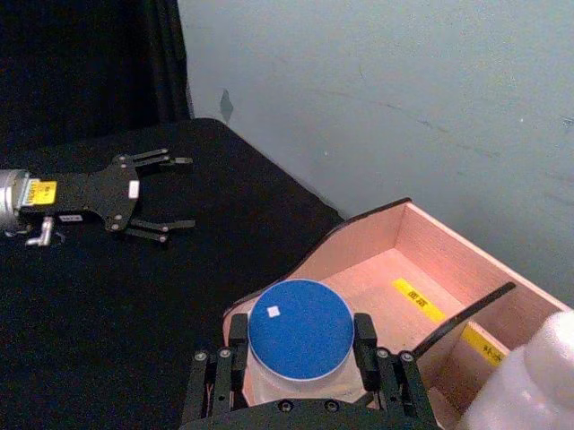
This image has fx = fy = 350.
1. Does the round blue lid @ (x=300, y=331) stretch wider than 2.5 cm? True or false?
True
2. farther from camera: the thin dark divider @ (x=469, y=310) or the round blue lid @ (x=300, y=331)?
thin dark divider
